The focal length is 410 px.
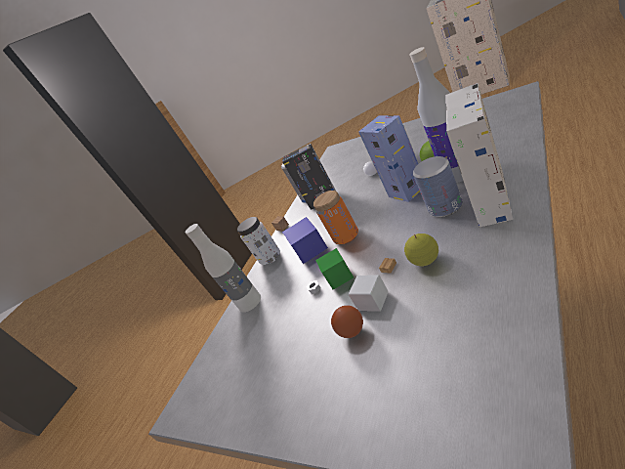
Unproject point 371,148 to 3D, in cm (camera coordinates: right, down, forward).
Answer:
(13.6, -20.0, 94.7)

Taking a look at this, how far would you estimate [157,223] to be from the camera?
2.16m

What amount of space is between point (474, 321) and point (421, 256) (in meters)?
0.16

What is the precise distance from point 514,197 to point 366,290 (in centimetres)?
35.8

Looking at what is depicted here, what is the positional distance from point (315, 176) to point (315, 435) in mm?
695

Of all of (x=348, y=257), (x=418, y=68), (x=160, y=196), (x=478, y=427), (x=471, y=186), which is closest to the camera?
(x=478, y=427)

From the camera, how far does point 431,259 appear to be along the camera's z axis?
75.3 cm

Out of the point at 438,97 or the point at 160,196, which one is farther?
the point at 160,196

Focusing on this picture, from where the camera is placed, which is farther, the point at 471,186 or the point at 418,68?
the point at 418,68

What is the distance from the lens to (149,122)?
221.3 cm

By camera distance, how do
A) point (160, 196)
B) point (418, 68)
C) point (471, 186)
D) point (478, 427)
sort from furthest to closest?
point (160, 196), point (418, 68), point (471, 186), point (478, 427)

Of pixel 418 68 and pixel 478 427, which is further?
pixel 418 68

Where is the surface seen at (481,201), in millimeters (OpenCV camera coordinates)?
(312, -60, 756)

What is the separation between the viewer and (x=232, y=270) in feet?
2.94

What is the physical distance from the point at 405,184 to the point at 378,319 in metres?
0.37

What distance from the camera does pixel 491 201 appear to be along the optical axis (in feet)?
2.46

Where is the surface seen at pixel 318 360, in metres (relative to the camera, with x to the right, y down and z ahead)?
(0.011, 0.221, 0.723)

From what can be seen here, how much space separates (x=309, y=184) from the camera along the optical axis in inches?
45.04

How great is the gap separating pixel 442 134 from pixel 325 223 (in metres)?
0.32

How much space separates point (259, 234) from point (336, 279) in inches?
10.40

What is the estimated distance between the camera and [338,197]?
3.018 feet

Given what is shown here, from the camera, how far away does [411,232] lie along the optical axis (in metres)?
0.88

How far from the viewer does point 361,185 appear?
1.16m
